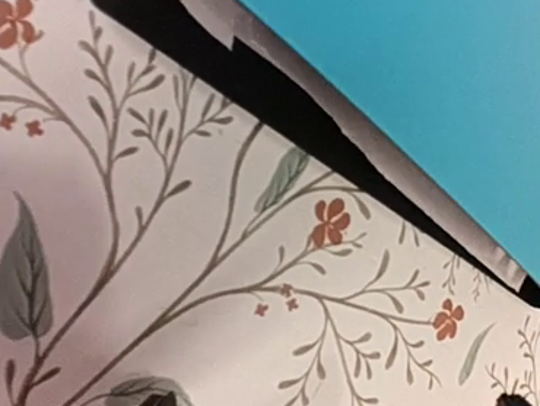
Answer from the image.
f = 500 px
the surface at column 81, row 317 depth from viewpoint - 11.0 centimeters.
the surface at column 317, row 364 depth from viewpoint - 14.8 centimeters.
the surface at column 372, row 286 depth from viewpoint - 15.9 centimeters.
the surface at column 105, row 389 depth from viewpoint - 11.4 centimeters.
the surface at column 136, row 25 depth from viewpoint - 11.4 centimeters.
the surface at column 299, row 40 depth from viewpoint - 10.4 centimeters.
